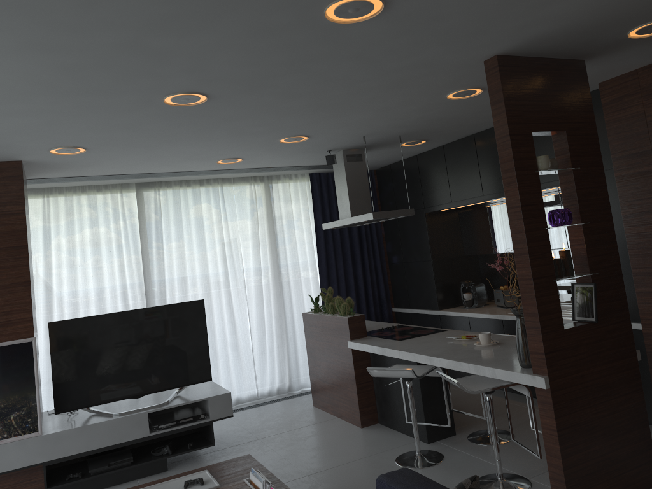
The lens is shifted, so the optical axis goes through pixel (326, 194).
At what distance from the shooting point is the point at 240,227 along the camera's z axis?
6554 mm

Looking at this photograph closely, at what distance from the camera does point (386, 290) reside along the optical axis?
7.23 meters

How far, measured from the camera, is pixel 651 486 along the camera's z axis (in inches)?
127

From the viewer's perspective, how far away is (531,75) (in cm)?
329

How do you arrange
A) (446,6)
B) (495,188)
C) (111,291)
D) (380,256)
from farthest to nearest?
1. (380,256)
2. (111,291)
3. (495,188)
4. (446,6)

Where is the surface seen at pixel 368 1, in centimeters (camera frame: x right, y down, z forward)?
(18, -79, 229)

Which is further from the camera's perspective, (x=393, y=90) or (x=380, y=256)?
(x=380, y=256)

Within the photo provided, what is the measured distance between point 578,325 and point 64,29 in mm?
2972

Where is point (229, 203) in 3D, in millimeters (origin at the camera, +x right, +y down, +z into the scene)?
(-1120, 106, 6533)

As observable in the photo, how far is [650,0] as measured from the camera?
8.75ft

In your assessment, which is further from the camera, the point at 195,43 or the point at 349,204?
the point at 349,204

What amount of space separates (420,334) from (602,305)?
1852 mm

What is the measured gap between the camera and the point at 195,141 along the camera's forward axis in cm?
442

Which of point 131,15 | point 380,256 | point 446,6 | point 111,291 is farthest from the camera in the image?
point 380,256

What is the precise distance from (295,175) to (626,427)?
4561mm

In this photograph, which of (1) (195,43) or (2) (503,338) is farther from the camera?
(2) (503,338)

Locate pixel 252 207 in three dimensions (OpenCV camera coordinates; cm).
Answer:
(-86, 15, 661)

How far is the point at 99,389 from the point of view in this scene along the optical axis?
4.48 metres

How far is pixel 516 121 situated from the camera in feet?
10.4

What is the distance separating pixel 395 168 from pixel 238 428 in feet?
11.3

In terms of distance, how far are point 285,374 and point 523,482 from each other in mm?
3483

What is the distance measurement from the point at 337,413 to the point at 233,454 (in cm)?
112

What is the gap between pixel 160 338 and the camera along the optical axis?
473 cm
